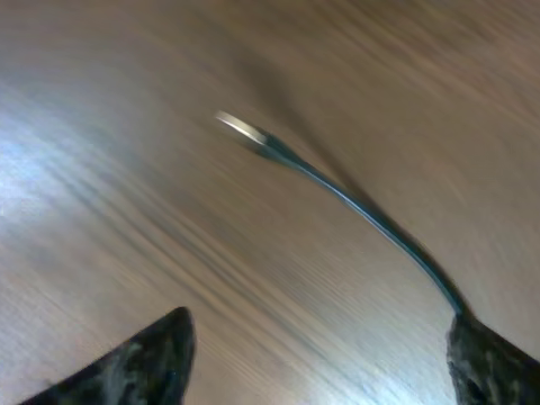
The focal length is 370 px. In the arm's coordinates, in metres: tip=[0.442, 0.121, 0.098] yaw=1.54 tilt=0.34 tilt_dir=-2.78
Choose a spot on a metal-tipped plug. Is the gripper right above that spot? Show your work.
Metal-tipped plug: at (253, 134)
Where the gripper would land: (351, 242)
Gap right in the image: about -0.055 m
Gap up in the image: about 0.058 m
Image right, in the arm's axes = (cos(yaw), sin(yaw)) = (cos(1.54), sin(1.54)) = (0.031, 1.000)
Image up, in the arm's axes = (-sin(yaw), cos(yaw)) = (-1.000, 0.031)
Move = gap right * image right + gap up * image up = -0.055 * (0.031, 1.000) + 0.058 * (-1.000, 0.031) = (-0.060, -0.053) m
Goal = tip + move = (0.442, 0.121) + (-0.060, -0.053) = (0.382, 0.068) m
Distance to move = sqrt((-0.060)^2 + (-0.053)^2) = 0.080 m
Lined up (within 0.02 m)? 0.080 >= 0.02, so no
